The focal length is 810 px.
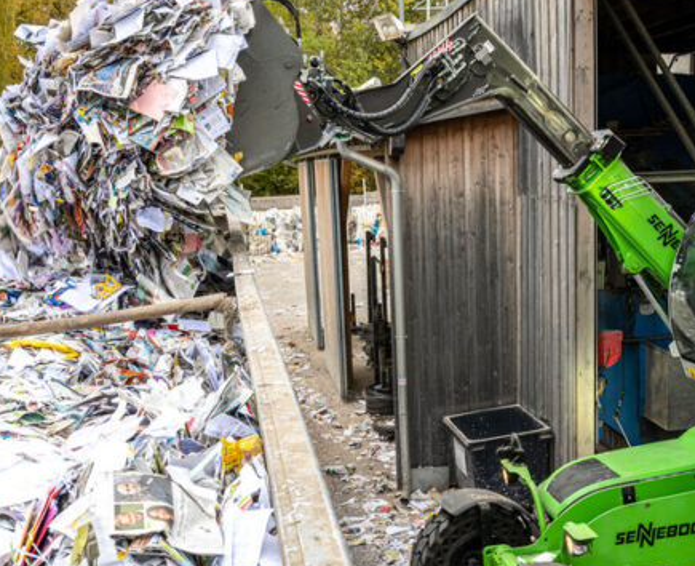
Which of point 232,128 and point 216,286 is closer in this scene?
point 232,128

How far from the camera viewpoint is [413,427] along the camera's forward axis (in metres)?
6.97

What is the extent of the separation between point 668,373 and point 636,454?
2.37 meters

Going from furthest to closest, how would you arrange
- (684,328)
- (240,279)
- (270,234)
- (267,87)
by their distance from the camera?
(270,234) > (240,279) > (267,87) > (684,328)

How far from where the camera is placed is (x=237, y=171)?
515 cm

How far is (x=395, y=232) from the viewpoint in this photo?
22.3ft

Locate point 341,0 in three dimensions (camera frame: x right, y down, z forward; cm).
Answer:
(-22, -1075, 3169)

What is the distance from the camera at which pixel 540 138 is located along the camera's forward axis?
14.4ft

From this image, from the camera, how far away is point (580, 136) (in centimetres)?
430

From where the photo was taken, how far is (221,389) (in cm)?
512

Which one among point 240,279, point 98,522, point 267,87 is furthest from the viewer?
point 240,279

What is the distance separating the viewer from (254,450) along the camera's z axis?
429cm

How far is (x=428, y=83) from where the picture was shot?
448 cm

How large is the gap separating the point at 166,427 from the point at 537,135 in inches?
103

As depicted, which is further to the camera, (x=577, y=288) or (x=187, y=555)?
(x=577, y=288)

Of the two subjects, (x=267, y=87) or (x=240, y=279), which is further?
(x=240, y=279)

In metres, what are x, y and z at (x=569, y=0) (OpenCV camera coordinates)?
(1.48, -1.87, 5.43)

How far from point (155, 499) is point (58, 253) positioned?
5.16 meters

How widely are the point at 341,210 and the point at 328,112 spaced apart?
5.42 meters

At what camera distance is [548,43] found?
18.9ft

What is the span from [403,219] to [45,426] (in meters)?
3.37

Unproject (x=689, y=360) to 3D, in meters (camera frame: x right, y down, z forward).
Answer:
(1.74, 0.39, 4.06)

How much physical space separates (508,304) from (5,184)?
498 centimetres
